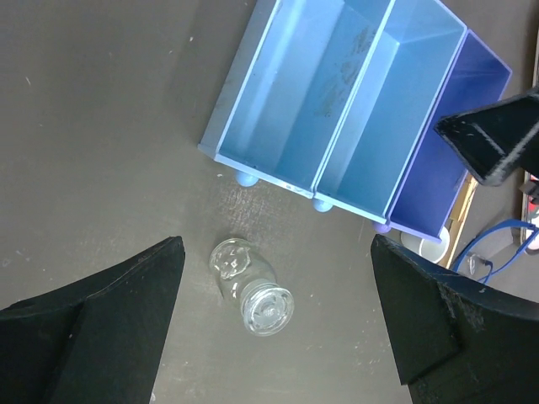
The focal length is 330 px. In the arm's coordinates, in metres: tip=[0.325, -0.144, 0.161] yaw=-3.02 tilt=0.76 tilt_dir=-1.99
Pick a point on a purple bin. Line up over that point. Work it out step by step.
Purple bin: pixel (477, 77)
Going straight down, the gripper lands at: (201, 189)
Error right in the image ≈ 0.251 m
Error up in the image ≈ 0.094 m
Image right, in the arm's axes = (cos(yaw), sin(yaw)) = (cos(-3.02), sin(-3.02)) = (-0.993, -0.121)
Image up, in the arm's axes = (-sin(yaw), cos(yaw)) = (0.121, -0.993)
Move = error right × image right + error up × image up = 0.251 × (-0.993, -0.121) + 0.094 × (0.121, -0.993) = (-0.238, -0.124) m
Target = tip + move = (0.325, -0.144) + (-0.238, -0.124) = (0.087, -0.268) m
Length of the move = √((-0.238)² + (-0.124)²) = 0.268 m
Already lined up (within 0.02 m)? 0.268 ≥ 0.02, so no
